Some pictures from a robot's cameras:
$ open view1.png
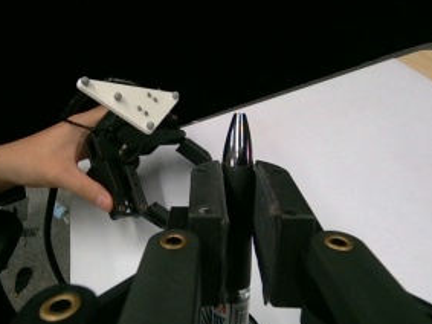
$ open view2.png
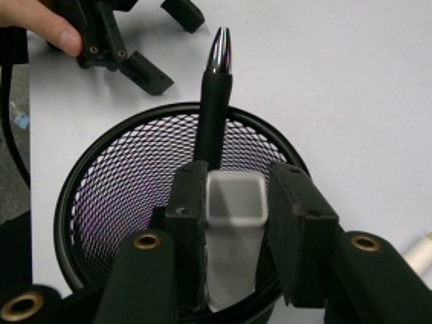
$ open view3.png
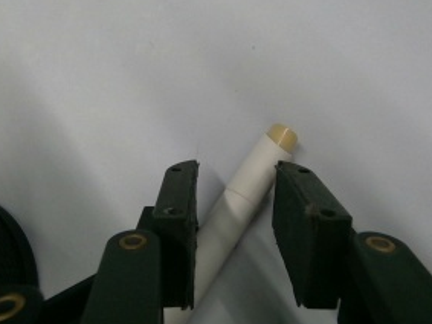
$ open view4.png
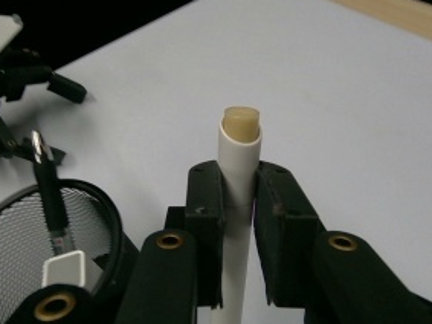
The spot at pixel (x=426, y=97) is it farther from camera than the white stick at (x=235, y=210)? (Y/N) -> Y
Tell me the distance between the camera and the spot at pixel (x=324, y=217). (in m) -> 0.255
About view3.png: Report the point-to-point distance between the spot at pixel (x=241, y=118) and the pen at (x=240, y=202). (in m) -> 0.036
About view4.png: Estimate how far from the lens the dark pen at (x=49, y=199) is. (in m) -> 0.172
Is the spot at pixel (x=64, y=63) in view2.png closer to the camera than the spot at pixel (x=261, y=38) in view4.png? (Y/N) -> Y
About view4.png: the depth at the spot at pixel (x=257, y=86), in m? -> 0.361
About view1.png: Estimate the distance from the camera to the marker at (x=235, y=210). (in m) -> 0.104
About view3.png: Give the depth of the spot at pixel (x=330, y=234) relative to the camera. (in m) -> 0.068
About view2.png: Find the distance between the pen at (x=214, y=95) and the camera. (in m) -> 0.123
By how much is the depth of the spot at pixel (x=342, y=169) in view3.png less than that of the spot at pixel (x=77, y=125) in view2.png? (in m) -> 0.154
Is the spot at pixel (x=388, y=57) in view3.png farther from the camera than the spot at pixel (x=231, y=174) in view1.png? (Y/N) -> Y
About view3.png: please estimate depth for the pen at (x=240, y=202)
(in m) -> 0.105
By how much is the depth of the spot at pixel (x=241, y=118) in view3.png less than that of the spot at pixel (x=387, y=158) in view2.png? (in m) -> 0.111
